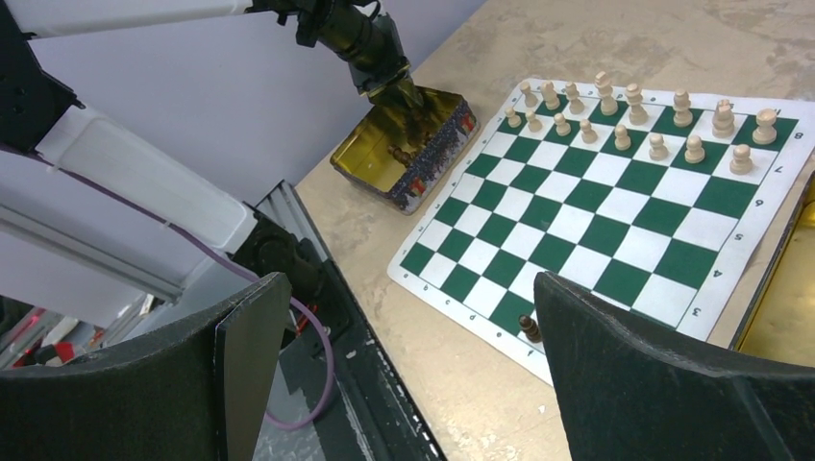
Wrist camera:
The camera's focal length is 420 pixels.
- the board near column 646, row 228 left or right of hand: right
